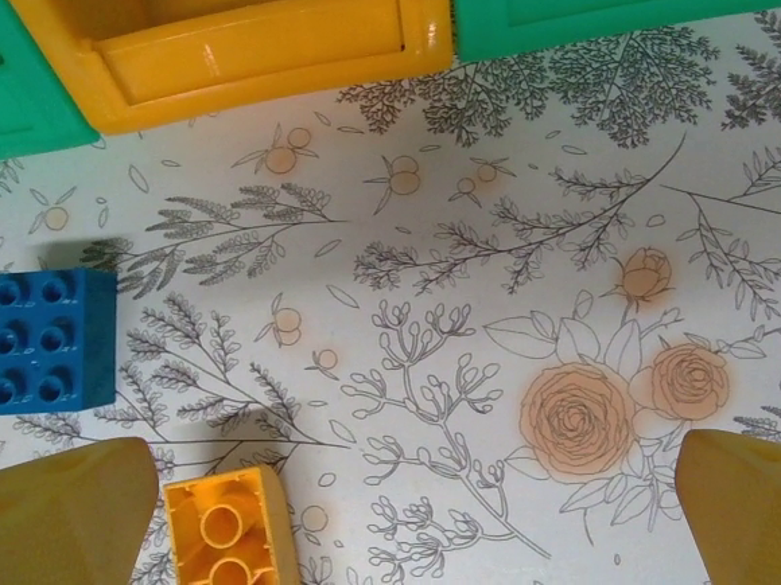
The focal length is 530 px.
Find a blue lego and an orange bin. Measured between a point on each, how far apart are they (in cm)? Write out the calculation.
Blue lego: at (54, 316), depth ≈ 17.5 cm
Orange bin: at (156, 30), depth ≈ 15.6 cm
Gap across the image ≈ 9.8 cm
Depth gap = 17.5 - 15.6 = 1.9 cm
Straight-line distance = √(gap across the image² + depth gap²) = √(9.8² + 1.9²) = 10.0 cm
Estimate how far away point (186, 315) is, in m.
0.19
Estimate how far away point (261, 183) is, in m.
0.20
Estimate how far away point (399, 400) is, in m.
0.18
